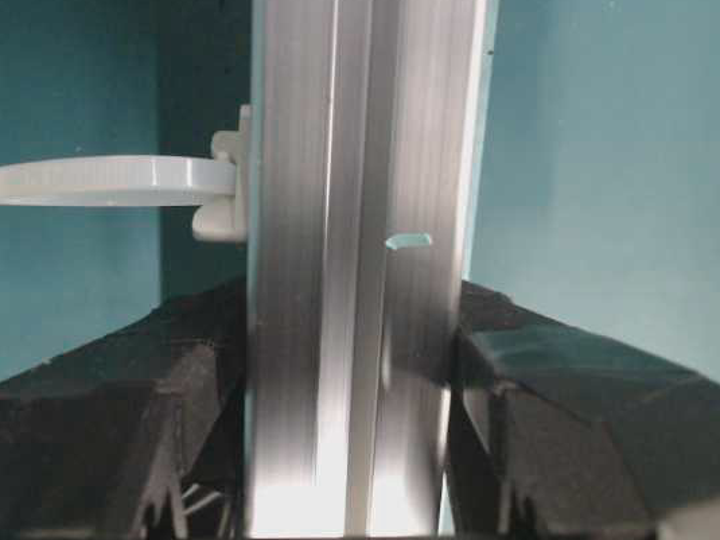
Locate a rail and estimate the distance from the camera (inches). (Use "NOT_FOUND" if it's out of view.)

(350, 127), 4.3 inches

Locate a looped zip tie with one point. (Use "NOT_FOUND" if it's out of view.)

NOT_FOUND

